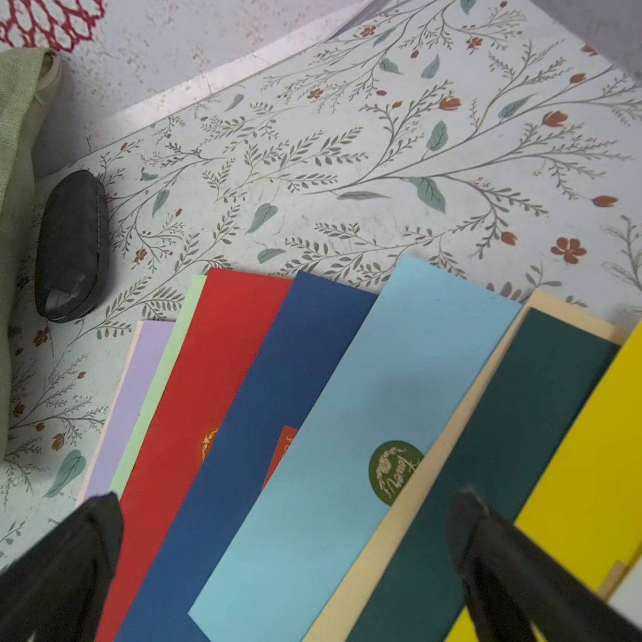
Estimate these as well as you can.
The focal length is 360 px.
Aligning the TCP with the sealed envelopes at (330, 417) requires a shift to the right.
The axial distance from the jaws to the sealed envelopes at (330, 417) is 0.10 m.
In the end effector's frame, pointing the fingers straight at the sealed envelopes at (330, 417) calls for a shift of 0.03 m right and 0.06 m down.
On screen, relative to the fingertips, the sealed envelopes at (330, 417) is higher.
